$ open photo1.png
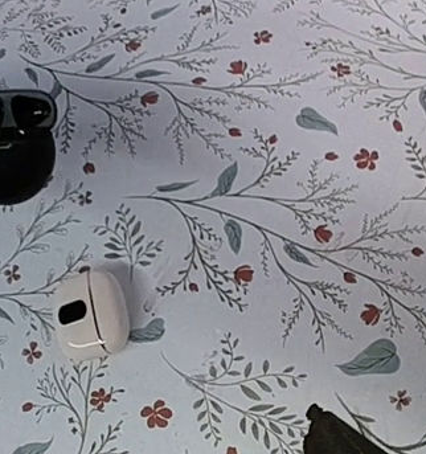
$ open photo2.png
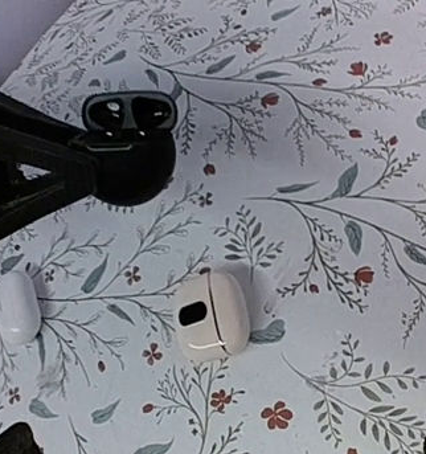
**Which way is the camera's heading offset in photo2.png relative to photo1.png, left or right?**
left

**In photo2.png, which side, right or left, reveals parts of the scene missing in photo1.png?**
left

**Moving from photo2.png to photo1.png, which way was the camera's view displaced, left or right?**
right

